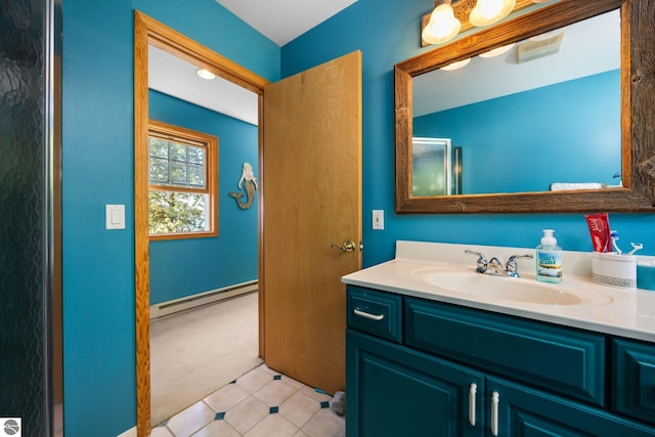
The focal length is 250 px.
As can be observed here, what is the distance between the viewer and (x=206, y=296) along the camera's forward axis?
3.11m

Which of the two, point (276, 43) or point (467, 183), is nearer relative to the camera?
point (467, 183)

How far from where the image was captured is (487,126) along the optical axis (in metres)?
1.19

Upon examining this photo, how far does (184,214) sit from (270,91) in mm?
2048

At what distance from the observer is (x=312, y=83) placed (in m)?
1.57

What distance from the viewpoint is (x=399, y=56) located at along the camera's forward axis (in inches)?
55.9

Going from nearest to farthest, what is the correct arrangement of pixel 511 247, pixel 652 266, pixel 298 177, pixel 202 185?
1. pixel 652 266
2. pixel 511 247
3. pixel 298 177
4. pixel 202 185

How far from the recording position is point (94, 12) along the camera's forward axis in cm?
111

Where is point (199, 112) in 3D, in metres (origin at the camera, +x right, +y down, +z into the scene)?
(-1.56, -1.29, 3.04)

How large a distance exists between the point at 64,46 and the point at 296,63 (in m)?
1.30

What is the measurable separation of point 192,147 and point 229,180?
579mm

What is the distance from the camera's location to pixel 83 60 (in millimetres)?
1090

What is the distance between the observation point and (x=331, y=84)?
58.8 inches

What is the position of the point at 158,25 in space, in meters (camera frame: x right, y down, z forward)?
(-0.88, -1.01, 1.31)

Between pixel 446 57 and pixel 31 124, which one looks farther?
pixel 446 57

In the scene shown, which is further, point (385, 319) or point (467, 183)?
point (467, 183)

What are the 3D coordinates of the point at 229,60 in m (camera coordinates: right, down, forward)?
(-0.65, -1.04, 1.65)

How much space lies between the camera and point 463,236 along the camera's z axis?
1240 millimetres

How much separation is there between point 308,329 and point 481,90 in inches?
65.2

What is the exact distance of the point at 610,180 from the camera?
0.94 metres

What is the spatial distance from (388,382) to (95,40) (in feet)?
6.19

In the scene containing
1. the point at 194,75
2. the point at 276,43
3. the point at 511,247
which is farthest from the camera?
the point at 194,75

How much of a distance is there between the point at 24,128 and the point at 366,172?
4.45ft
